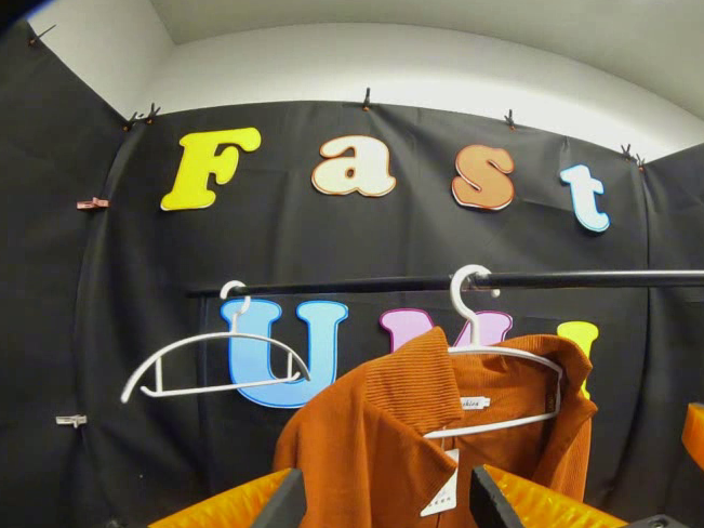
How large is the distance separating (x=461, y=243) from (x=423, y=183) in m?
0.24

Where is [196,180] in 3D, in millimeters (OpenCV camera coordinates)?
(-483, -308, 973)

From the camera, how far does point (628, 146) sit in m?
1.08

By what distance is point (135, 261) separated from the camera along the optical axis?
898 mm

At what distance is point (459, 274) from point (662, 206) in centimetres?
120.4

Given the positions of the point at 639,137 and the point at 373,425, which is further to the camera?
the point at 639,137

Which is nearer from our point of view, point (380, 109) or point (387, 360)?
point (387, 360)

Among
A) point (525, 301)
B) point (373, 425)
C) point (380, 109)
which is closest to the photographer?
point (373, 425)

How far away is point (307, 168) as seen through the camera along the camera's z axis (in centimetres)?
100.8

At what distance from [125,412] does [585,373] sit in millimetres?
1135

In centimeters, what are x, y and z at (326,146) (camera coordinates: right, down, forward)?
(-8.7, -42.0, 103.0)

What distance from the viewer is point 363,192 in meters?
1.00

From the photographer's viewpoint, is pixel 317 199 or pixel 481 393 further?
pixel 317 199

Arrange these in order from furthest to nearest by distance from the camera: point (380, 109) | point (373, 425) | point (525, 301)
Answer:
point (380, 109)
point (525, 301)
point (373, 425)

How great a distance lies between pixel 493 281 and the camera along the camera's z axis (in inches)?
13.46

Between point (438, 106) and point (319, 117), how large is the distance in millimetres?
438

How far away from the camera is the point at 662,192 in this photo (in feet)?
2.95

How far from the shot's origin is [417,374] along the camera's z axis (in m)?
0.30

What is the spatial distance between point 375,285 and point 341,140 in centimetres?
79.0

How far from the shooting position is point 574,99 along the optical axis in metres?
1.21

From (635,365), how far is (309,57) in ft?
6.02

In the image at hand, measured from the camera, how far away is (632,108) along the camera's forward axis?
1.22 m

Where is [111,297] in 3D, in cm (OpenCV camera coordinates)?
(-73.5, 8.0, 86.5)
